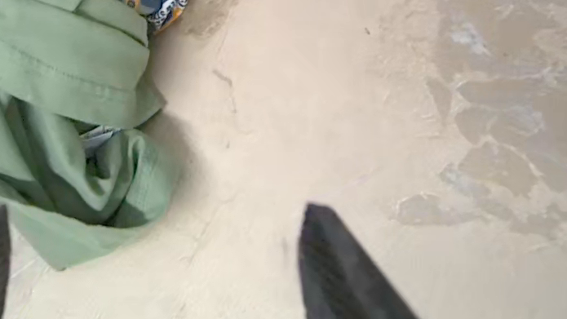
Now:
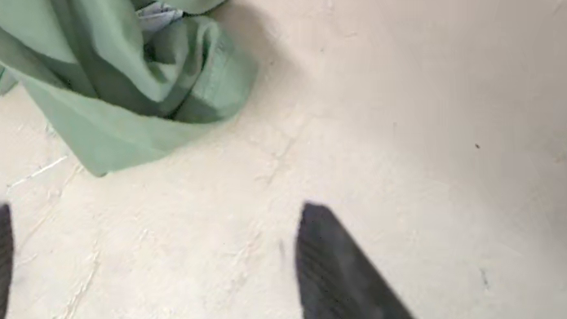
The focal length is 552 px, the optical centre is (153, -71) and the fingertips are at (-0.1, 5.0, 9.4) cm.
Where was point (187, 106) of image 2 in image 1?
[121, 213]
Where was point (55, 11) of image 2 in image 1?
[16, 141]
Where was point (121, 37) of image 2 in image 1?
[67, 161]
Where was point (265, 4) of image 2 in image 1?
[185, 113]
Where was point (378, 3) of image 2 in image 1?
[266, 105]
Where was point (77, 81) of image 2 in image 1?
[37, 197]
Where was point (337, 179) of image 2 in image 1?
[239, 251]
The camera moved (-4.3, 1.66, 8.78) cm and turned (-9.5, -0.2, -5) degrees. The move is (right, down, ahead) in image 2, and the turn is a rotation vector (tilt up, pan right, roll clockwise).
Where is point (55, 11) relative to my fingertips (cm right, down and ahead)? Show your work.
Same point in image 1: (16, 141)
Lens distortion: small
Corrected for the turn = (16, 141) rotated by (9.5, 0.2, 5) degrees = (11, 30)
Disparity in x = 11 - 55 = -44 px
Pixels from centre = 11 - 153 = -142 px
Depth = (focal length * move right - pixels from centre * move ahead) / disparity = (552 * (-4.3) - (-142) * 8.78) / (-44) = (-2373.6 - (-1246.76)) / (-44) = -1126.84 / (-44) = 25.6 cm
Right of the camera ≈ -4.5 cm
Down from the camera ≈ 3.5 cm
From the fingertips = (right, down, depth) - fingertips = (-4.5, 3.5, 25.6) - (-0.1, 5.0, 9.4) = (-4.4, -1.5, 16.2) cm
Between the fingers? no
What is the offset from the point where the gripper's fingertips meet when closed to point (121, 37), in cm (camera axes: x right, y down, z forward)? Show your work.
Same point in image 1: (67, 161)
Lens distortion: small
Corrected for the turn = (67, 161) rotated by (9.5, 0.2, 5) degrees = (58, 52)
Disparity in x = 58 - 121 = -63 px
Pixels from centre = 58 - 153 = -95 px
Depth = (focal length * move right - pixels from centre * move ahead) / disparity = (552 * (-4.3) - (-95) * 8.78) / (-63) = (-2373.6 - (-834.1)) / (-63) = -1539.5 / (-63) = 24.4 cm
Right of the camera ≈ -1.4 cm
Down from the camera ≈ 4.5 cm
From the fingertips = (right, down, depth) - fingertips = (-1.4, 4.5, 24.4) - (-0.1, 5.0, 9.4) = (-1.3, -0.5, 15.0) cm
Between the fingers? no
